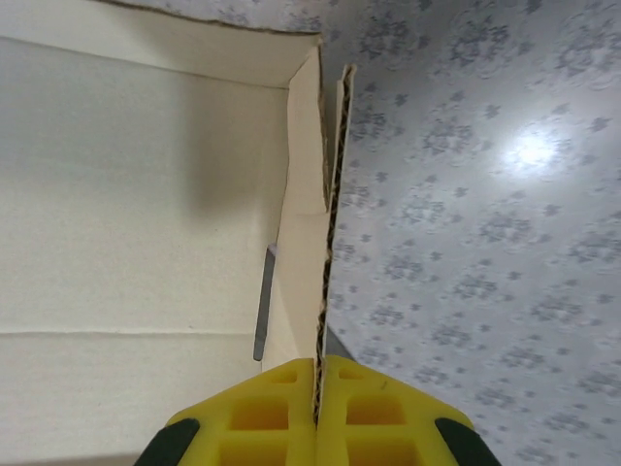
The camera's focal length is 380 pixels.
### From where the camera sits, does the point at (560,261) lie nearer than the point at (449,285)? Write 1 for yes and 0 for no.
1

### The point at (411,259) nearer to the lens than the point at (584,142)? Write 1 for yes and 0 for no.
0

### Find the depth of the point at (368,259).
approximately 19.5 in

### I need to know: is the point at (524,370) over 25 in from the camera? Write 1 for yes and 0 for no.
0

### Distance of the point at (411,259) relative to the point at (524,370)?
approximately 8.1 in

### Give me the depth of the point at (602,167).
approximately 13.4 in

